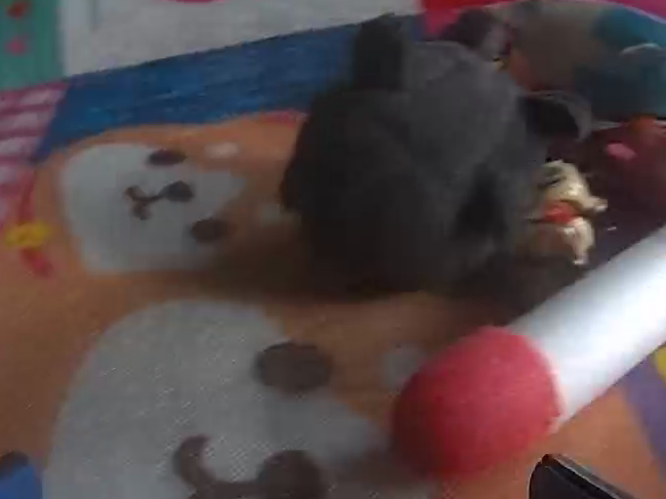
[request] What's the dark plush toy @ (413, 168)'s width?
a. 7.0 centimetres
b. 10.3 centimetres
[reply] a
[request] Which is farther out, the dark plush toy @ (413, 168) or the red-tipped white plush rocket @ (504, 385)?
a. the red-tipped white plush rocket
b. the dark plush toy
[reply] b
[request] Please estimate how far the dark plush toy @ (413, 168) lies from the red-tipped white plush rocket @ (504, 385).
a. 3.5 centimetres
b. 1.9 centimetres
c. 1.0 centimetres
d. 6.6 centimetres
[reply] d
